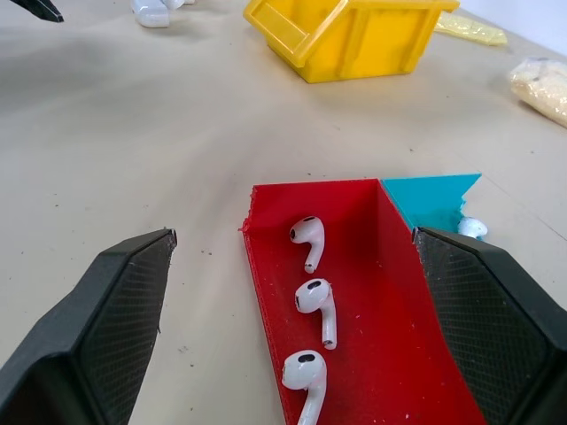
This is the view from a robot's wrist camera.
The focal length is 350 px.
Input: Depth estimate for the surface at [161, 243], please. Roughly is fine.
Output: The estimated depth of the surface at [161, 243] from the camera is 9 cm.
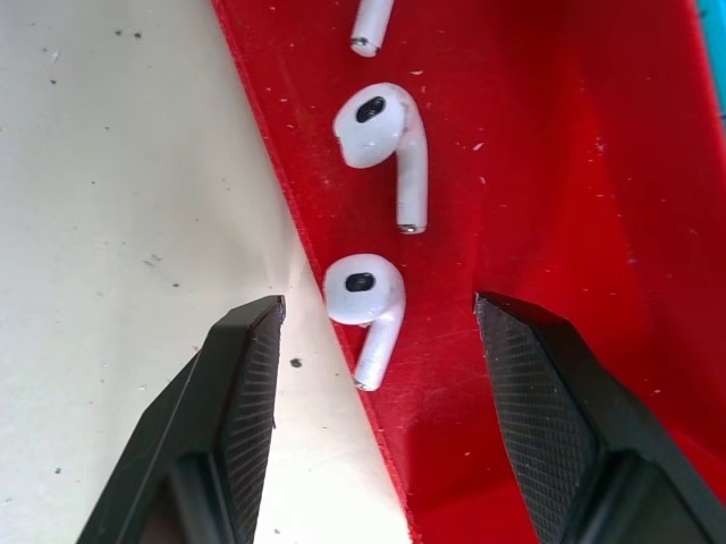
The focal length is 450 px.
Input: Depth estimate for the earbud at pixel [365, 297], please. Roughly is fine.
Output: The estimated depth of the earbud at pixel [365, 297] from the camera is 10 cm.
